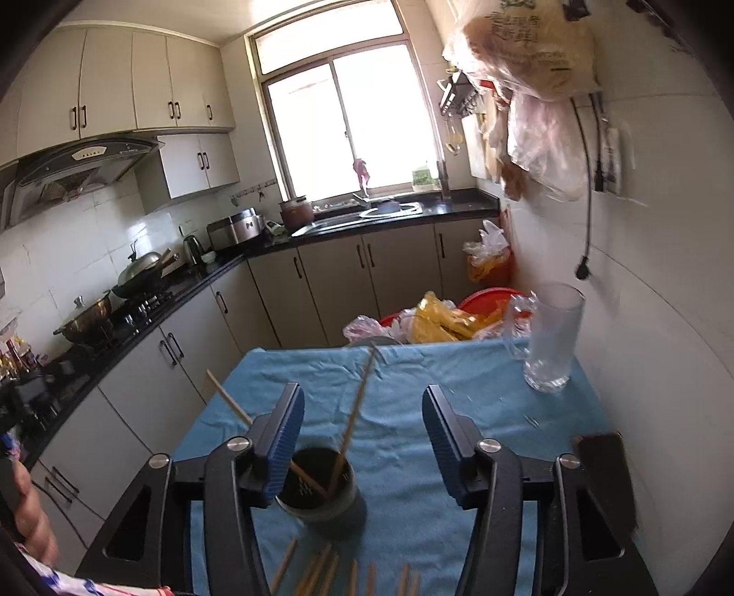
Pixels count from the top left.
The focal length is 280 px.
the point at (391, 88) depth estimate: 56.8 in
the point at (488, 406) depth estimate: 14.8 in
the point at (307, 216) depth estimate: 70.3 in
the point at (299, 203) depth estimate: 67.7 in
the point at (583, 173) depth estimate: 14.6 in
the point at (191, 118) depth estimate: 46.7 in
